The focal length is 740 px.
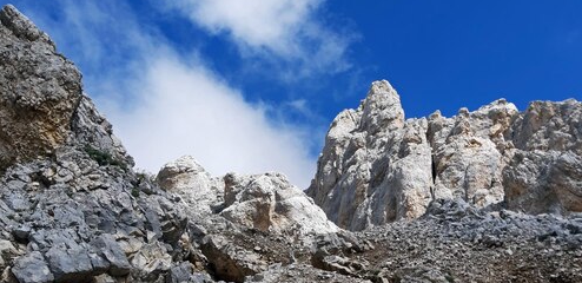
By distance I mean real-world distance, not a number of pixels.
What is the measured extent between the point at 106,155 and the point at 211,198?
23.5 metres

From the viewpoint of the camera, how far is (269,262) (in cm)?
3070

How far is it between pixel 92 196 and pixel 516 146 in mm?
56243

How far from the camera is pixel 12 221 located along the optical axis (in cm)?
2455

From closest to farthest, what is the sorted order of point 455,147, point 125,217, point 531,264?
point 531,264, point 125,217, point 455,147

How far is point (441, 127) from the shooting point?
76.7m

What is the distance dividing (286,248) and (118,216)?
8477 mm

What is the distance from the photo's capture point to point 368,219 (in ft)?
214

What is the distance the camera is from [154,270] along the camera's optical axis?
1011 inches

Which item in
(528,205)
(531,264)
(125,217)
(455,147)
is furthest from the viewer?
(455,147)

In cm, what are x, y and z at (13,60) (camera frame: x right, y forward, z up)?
(-1168, 3130, 340)

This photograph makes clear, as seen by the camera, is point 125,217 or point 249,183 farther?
point 249,183

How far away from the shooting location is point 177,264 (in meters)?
26.9

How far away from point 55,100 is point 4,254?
8.95m

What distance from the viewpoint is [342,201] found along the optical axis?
72.0 m

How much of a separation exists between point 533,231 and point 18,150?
1935cm

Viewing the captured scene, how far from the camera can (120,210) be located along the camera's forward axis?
89.2ft

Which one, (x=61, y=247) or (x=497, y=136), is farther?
(x=497, y=136)

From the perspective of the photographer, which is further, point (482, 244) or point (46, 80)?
point (46, 80)

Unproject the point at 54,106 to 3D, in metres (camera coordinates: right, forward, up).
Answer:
(-9.58, 30.15, 1.41)

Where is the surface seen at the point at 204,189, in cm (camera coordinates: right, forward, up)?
(-644, 5526, -355)

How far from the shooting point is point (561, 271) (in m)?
22.2

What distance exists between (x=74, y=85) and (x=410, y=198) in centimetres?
3838
